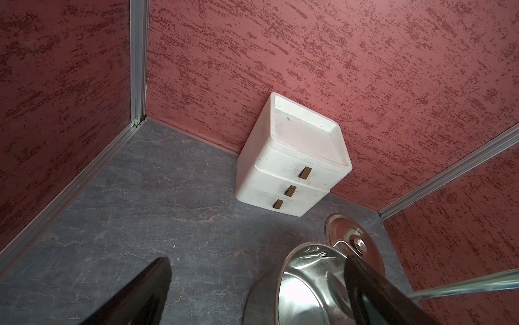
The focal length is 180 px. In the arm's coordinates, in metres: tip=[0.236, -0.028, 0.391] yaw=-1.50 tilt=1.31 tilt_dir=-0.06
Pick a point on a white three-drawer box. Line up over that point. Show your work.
White three-drawer box: at (294, 161)
Going straight down, the gripper lands: below the picture
Offset right in the picture: about 0.188 m
Offset up in the picture: about 0.314 m
Picture right, in the arm's axes = (cos(yaw), sin(yaw)) = (cos(-1.50), sin(-1.50)) = (0.071, -0.997)
Picture up, in the arm's axes = (-sin(yaw), cos(yaw)) = (0.997, 0.071)
Move = offset right * picture right + offset up * picture up = 0.188 * (0.071, -0.997) + 0.314 * (0.997, 0.071) = (0.326, -0.165) m
New position = tip + move = (0.236, -0.028) + (0.326, -0.165) = (0.562, -0.193) m
Length of the move = sqrt(0.326^2 + (-0.165)^2) = 0.365 m
Lined up before moving (within 0.02 m)? 0.365 >= 0.02, so no
